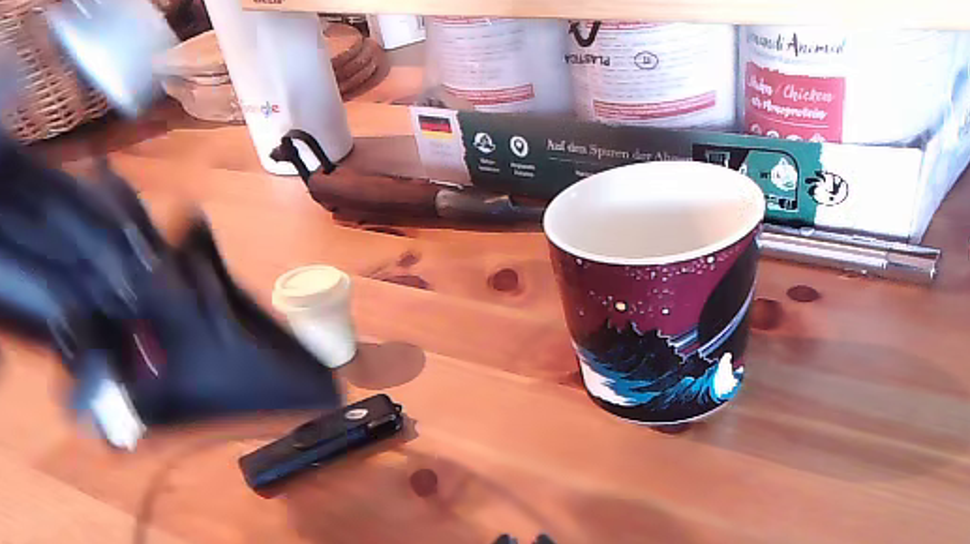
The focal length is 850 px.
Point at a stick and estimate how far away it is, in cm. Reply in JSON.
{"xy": [323, 441], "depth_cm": 36.4}
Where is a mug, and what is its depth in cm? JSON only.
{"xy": [657, 291], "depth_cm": 30.9}
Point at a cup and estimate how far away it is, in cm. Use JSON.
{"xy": [314, 314], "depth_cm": 40.3}
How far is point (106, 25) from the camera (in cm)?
23.8
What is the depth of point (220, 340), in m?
0.27
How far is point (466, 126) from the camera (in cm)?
54.0
